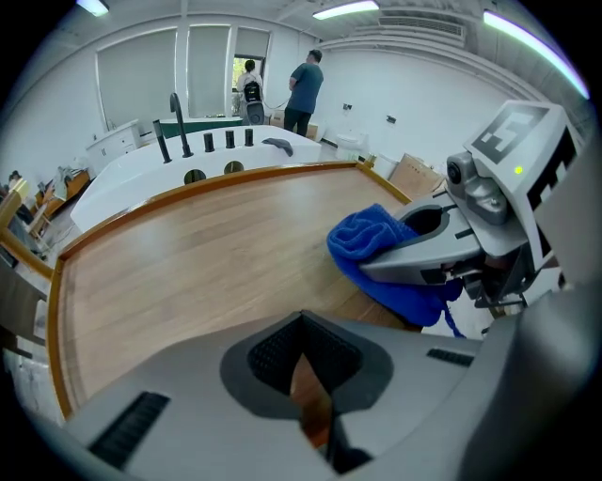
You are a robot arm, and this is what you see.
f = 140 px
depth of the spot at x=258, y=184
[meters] 0.210m
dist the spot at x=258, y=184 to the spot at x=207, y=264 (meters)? 0.143m
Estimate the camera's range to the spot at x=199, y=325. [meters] 0.093m
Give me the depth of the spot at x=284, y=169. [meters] 0.235m
